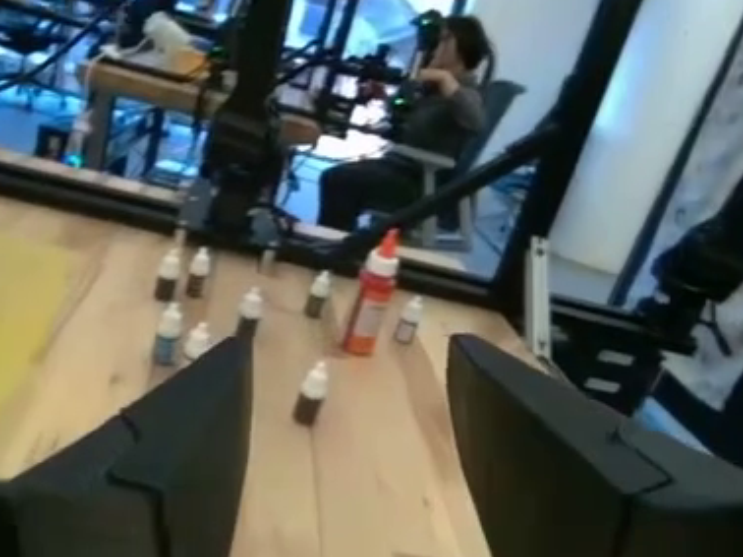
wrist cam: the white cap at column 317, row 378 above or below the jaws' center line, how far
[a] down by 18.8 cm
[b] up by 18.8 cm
a
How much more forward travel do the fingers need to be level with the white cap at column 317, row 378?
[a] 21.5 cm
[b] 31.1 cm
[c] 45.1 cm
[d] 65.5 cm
b
